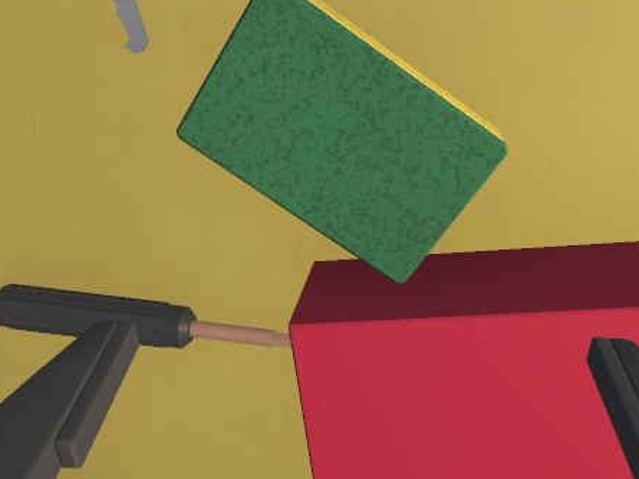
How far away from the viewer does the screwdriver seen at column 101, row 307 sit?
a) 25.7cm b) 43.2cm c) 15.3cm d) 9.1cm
a) 25.7cm
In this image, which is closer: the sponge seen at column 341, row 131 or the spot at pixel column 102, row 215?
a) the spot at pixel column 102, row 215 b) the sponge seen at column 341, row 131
b) the sponge seen at column 341, row 131
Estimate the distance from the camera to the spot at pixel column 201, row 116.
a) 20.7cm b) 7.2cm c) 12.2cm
a) 20.7cm
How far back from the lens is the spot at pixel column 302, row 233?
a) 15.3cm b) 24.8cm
b) 24.8cm
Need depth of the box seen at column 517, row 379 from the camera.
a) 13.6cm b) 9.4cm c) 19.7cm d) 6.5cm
c) 19.7cm
